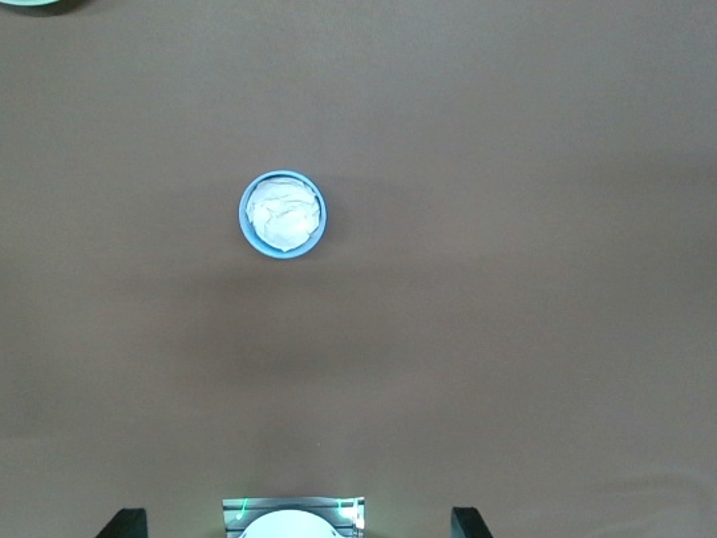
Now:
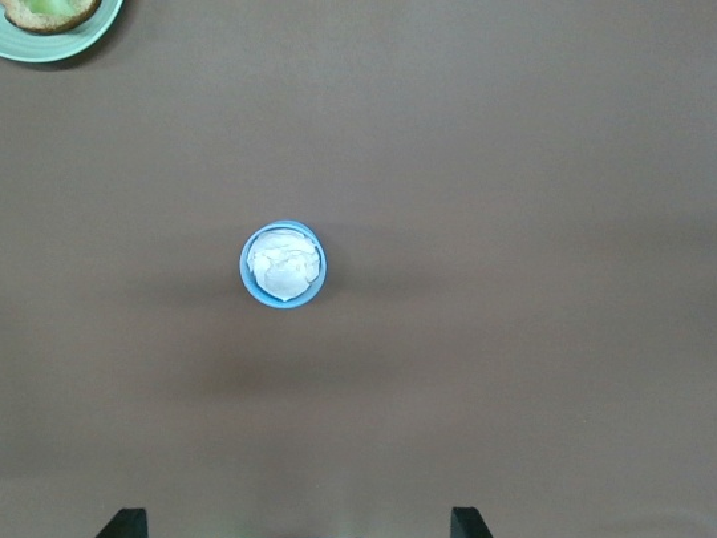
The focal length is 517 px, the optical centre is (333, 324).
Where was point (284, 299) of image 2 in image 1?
[284, 250]
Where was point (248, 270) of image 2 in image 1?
[248, 220]
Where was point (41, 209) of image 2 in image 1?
[38, 162]
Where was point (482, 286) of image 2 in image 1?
[484, 240]
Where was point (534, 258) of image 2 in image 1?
[537, 211]
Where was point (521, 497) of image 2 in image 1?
[522, 455]
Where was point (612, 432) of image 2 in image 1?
[614, 389]
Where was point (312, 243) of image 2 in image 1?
[312, 192]
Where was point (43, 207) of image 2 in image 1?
[39, 161]
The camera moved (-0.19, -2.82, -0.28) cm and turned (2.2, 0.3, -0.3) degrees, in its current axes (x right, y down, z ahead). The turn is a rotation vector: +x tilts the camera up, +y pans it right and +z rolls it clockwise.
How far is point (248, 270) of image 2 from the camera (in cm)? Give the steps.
Same point in image 1: (248, 220)
Lens distortion: small
Corrected for the turn = (248, 220) rotated by (-2.2, -0.3, 0.3) degrees = (246, 240)
Parallax in y = 240 - 270 = -30 px
Pixels from centre = 240 - 324 = -84 px
Depth = (focal length * move down - pixels from centre * move ahead) / parallax = (517 * (-2.82) - (-84) * (-0.28)) / (-30) = (-1457.94 - 23.52) / (-30) = -1481.46 / (-30) = 49.4 cm
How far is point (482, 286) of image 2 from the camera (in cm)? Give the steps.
Same point in image 1: (484, 240)
Lens distortion: small
Corrected for the turn = (484, 240) rotated by (-2.2, -0.3, 0.3) degrees = (481, 261)
Parallax in y = 261 - 286 = -25 px
Pixels from centre = 261 - 324 = -63 px
Depth = (focal length * move down - pixels from centre * move ahead) / parallax = (517 * (-2.82) - (-63) * (-0.28)) / (-25) = (-1457.94 - 17.64) / (-25) = -1475.58 / (-25) = 59.0 cm
